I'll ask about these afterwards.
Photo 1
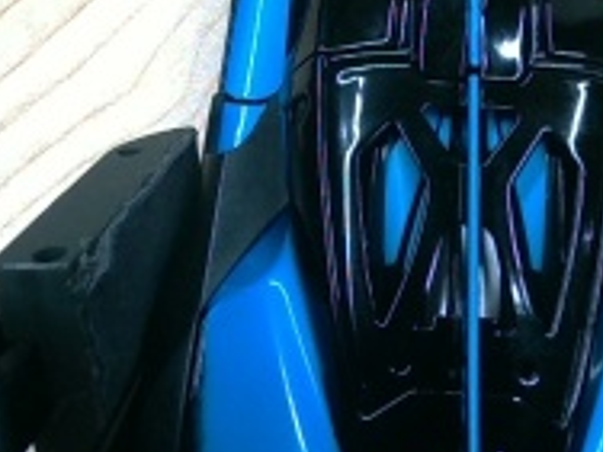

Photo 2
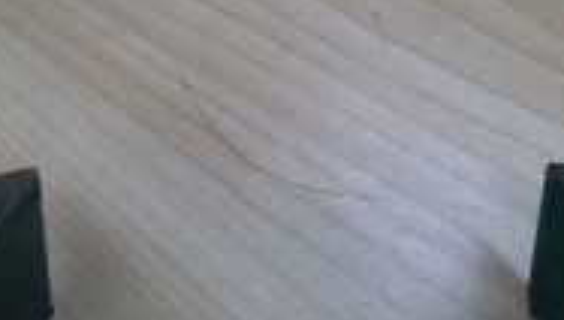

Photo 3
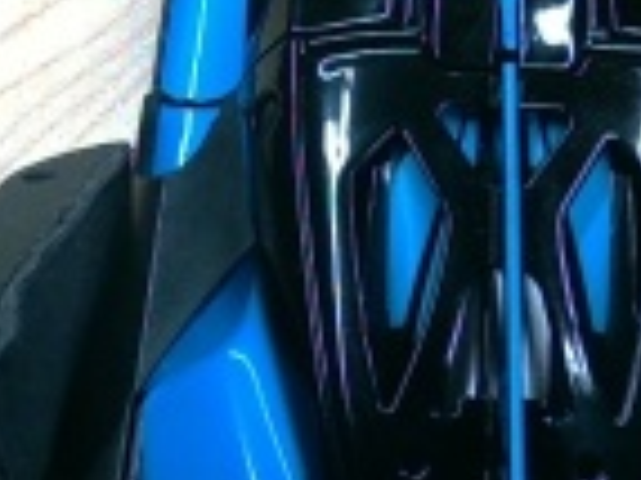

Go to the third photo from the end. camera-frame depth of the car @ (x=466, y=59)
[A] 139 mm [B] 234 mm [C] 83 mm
C
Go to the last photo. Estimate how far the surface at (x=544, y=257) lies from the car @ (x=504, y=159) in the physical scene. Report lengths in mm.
9 mm
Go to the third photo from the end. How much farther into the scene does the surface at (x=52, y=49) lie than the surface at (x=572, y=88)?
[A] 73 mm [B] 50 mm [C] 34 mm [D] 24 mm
B
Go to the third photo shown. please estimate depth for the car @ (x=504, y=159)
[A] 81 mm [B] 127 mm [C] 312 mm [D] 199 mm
A
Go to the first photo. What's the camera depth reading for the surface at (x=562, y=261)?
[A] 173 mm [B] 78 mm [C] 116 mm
B
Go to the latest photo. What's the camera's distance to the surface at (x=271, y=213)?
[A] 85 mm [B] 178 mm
A
